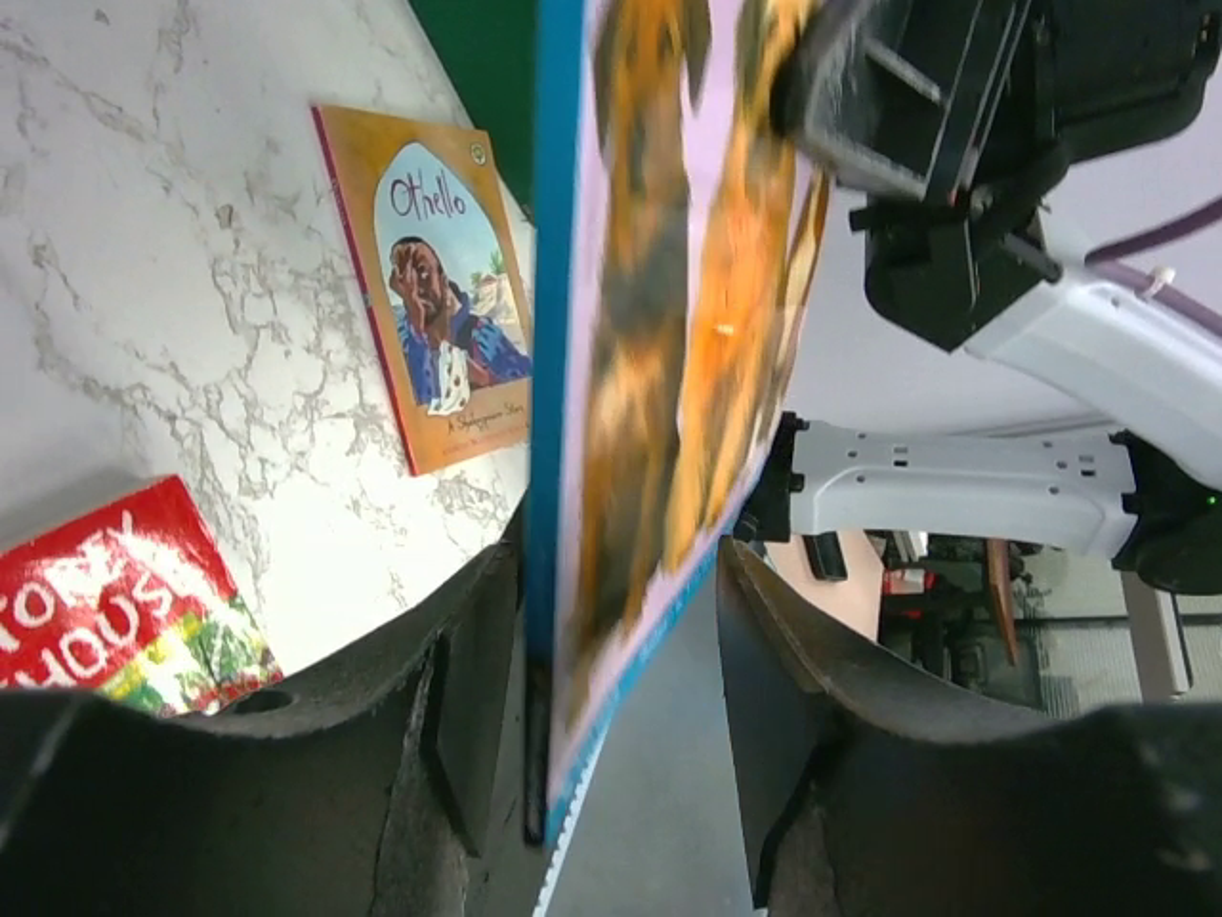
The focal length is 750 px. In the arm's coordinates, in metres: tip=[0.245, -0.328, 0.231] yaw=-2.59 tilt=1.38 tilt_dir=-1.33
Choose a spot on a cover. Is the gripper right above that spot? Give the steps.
Cover: at (417, 186)
Going straight down, the gripper lands at: (125, 620)
Offset right in the picture ≈ 0.110 m
Offset up in the picture ≈ 0.257 m
Picture right, in the arm's axes = (cos(yaw), sin(yaw)) = (cos(-2.59), sin(-2.59)) = (-0.852, -0.524)
Picture up, in the arm's axes = (-sin(yaw), cos(yaw)) = (0.524, -0.852)
Move = offset right × picture right + offset up × picture up = 0.110 × (-0.852, -0.524) + 0.257 × (0.524, -0.852) = (0.041, -0.277) m
Goal = tip + move = (0.245, -0.328) + (0.041, -0.277) = (0.286, -0.605) m
Length of the move = √(0.041² + (-0.277)²) = 0.280 m
Lined up (within 0.02 m)? 0.280 ≥ 0.02, so no
